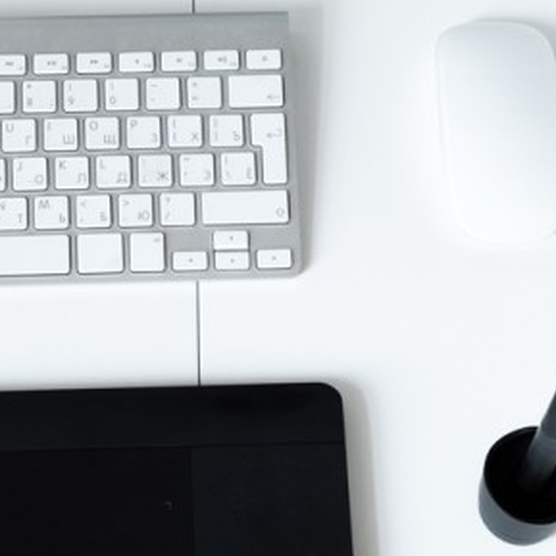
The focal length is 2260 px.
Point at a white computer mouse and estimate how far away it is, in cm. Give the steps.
Position in the image: (501, 131)
Opposite edges: (487, 22), (516, 243)
Size in the image = √((516 − 487)² + (243 − 22)²) = 223 px
Real size ≈ 10.3 cm
Depth = focal length × real size ÷ size in the image = 2260 × 10.3 ÷ 223 = 104.4 cm
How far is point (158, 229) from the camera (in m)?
1.03
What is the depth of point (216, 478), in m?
1.00
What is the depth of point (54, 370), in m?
1.02
